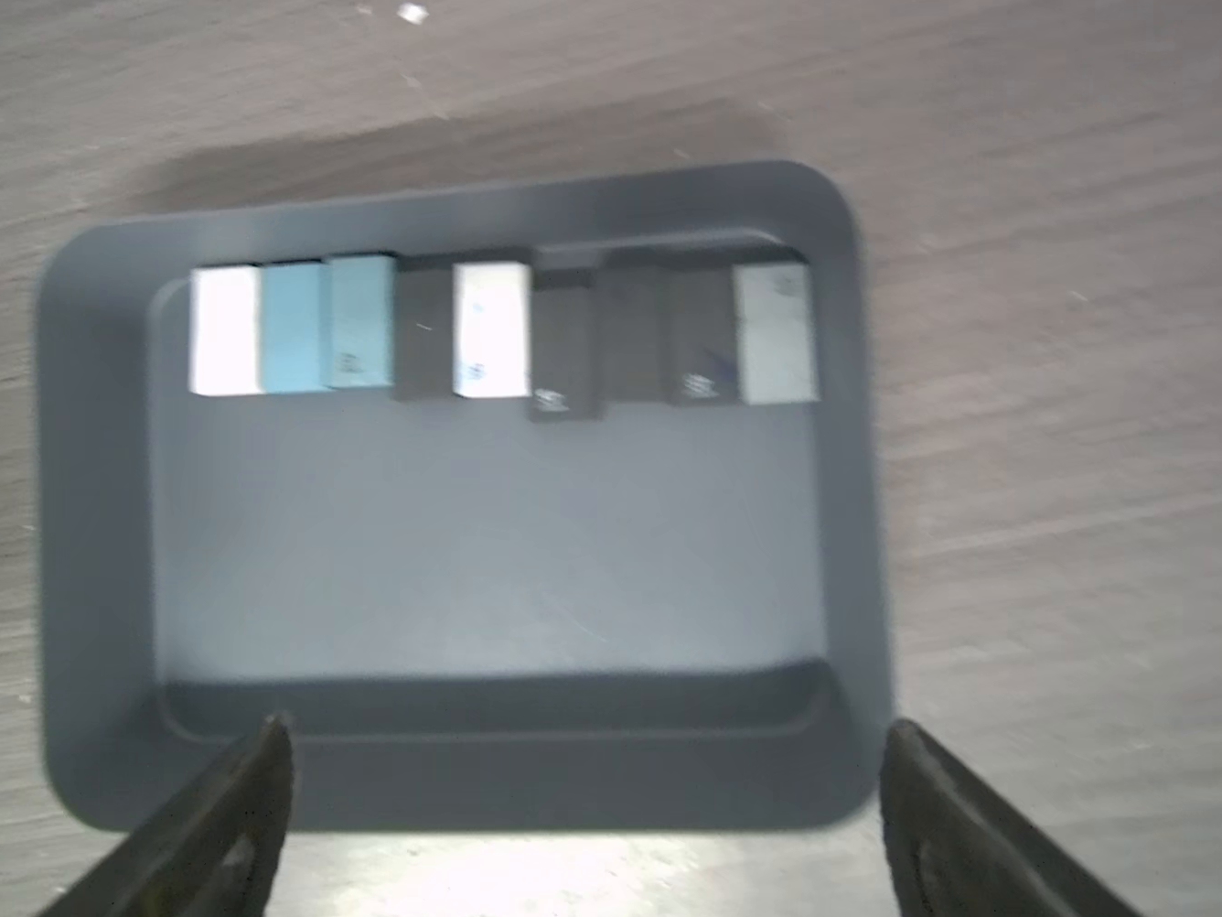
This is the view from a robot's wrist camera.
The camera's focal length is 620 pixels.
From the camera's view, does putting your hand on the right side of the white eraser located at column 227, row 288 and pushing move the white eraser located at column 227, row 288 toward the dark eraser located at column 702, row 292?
no

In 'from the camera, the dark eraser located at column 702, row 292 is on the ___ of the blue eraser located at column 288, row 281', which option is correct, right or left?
right

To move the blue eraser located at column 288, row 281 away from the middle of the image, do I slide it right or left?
left

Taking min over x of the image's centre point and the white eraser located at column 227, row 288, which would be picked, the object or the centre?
the object

